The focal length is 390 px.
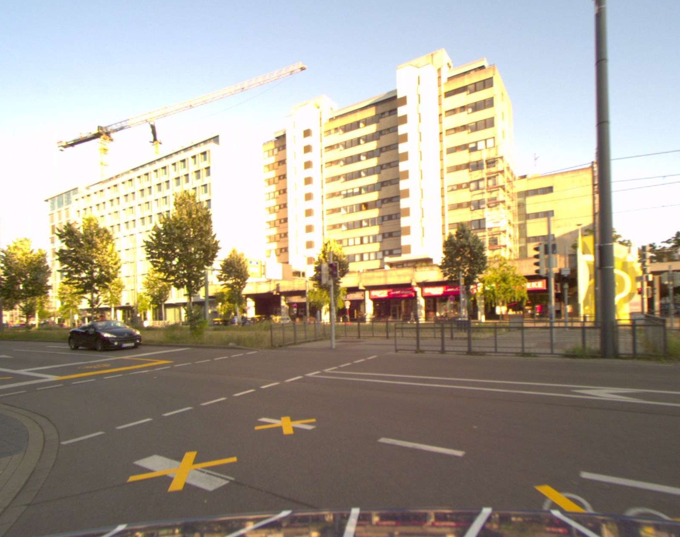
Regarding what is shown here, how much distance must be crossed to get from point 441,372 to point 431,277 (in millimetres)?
36272

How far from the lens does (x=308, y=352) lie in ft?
45.1

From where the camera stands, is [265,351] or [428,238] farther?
[428,238]

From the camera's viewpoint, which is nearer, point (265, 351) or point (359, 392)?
point (359, 392)

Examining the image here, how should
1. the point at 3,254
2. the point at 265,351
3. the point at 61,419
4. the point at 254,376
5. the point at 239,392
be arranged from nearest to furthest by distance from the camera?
1. the point at 61,419
2. the point at 239,392
3. the point at 254,376
4. the point at 265,351
5. the point at 3,254

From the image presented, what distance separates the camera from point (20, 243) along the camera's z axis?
102 feet

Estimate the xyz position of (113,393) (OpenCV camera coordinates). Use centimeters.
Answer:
(-517, 288, 886)

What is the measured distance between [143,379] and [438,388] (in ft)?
25.4

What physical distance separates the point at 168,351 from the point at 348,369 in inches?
409

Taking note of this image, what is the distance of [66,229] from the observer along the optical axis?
24525 millimetres

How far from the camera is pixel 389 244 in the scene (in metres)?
62.3

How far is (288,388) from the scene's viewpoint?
8.12 m

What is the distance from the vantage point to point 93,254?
971 inches

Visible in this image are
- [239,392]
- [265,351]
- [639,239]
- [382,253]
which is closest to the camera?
[239,392]

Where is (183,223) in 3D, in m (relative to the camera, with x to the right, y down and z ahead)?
(-7.18, -2.00, 18.62)

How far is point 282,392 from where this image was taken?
7686mm

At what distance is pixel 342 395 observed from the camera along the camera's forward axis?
709cm

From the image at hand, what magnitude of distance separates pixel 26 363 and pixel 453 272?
21.4 metres

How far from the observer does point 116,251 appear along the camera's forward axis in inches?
1016

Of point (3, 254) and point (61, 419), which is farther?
point (3, 254)

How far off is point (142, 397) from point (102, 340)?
10.8 m

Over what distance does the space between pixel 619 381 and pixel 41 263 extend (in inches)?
1488

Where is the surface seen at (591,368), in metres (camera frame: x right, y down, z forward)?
(5.87, 2.33, 8.61)
